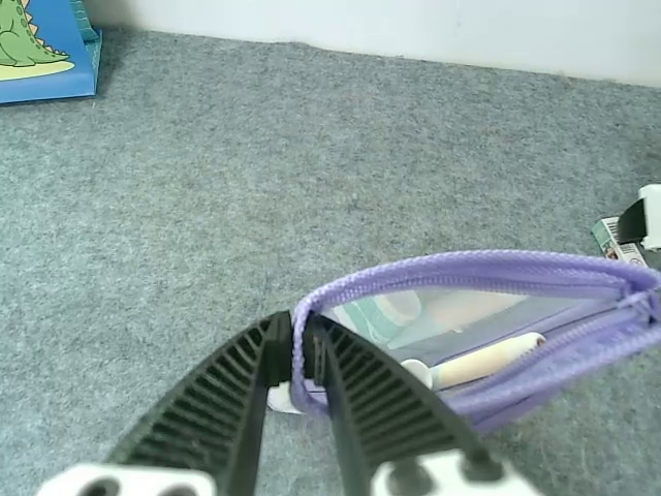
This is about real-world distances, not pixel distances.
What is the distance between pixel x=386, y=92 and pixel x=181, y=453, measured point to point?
434mm
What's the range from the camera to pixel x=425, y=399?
93mm
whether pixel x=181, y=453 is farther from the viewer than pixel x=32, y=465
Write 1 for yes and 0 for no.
0
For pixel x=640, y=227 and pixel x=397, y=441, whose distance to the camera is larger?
pixel x=640, y=227
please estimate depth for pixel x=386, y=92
464mm
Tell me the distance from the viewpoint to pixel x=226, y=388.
101mm
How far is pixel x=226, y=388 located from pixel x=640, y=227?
367mm
